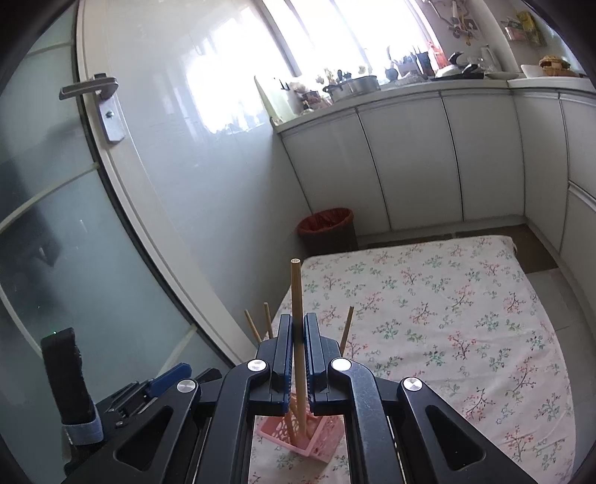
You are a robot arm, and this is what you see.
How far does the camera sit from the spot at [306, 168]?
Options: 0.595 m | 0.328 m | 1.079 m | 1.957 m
1.079 m
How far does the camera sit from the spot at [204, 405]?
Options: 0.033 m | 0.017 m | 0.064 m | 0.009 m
0.064 m
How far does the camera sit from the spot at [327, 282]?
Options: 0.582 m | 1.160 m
0.582 m
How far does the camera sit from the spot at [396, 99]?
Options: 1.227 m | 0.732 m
0.732 m
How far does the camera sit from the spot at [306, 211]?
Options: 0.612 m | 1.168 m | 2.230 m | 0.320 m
1.168 m
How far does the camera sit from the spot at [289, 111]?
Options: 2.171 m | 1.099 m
1.099 m
